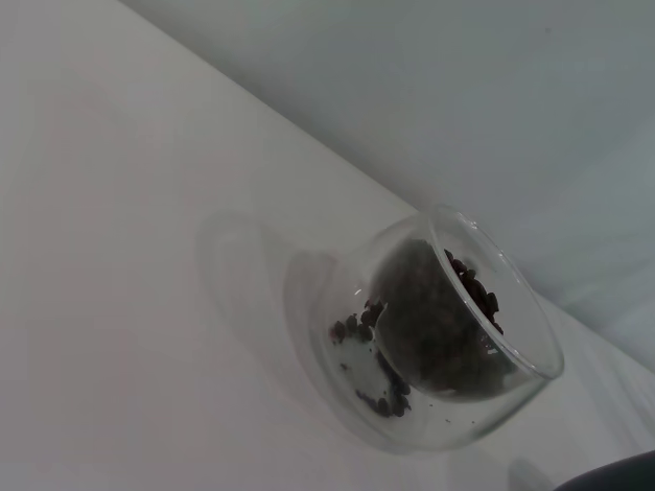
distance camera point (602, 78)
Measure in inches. around 17.8 in
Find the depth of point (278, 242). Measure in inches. around 12.2 in
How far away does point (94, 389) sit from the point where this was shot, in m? around 0.182 m
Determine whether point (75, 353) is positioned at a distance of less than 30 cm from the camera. yes
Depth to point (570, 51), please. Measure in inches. around 16.9 in
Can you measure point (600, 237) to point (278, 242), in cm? around 38.3 cm
